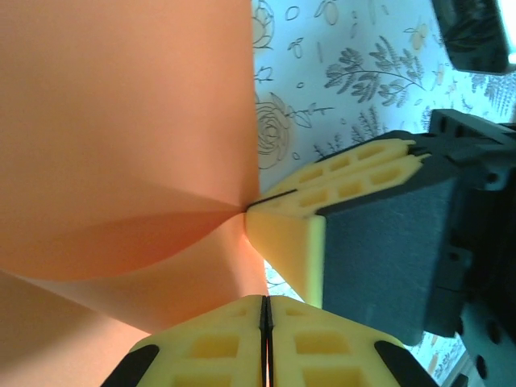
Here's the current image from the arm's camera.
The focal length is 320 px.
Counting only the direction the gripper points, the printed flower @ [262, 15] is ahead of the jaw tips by 6.1 cm.
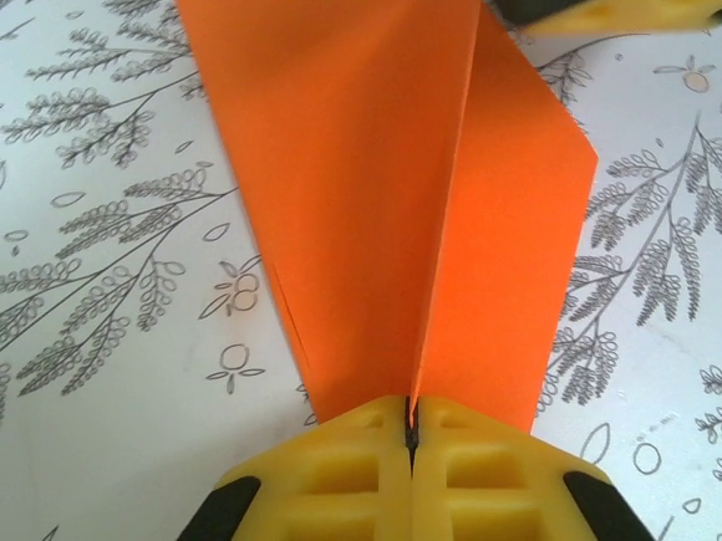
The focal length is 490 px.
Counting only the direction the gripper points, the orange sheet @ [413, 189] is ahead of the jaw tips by 4.7 cm.
